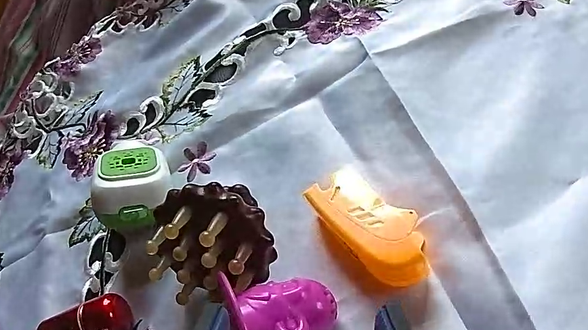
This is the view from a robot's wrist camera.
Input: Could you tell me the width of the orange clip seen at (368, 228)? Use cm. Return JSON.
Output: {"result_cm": 2.8}
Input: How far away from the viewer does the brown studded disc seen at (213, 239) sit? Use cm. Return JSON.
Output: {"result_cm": 17.2}
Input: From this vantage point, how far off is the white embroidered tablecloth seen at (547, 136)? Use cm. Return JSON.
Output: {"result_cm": 19.5}
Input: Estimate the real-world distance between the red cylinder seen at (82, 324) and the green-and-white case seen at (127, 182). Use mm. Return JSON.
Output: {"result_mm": 87}
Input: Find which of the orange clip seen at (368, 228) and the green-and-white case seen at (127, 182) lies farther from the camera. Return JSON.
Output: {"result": "green-and-white case"}
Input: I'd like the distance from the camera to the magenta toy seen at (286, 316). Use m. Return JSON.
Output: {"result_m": 0.166}
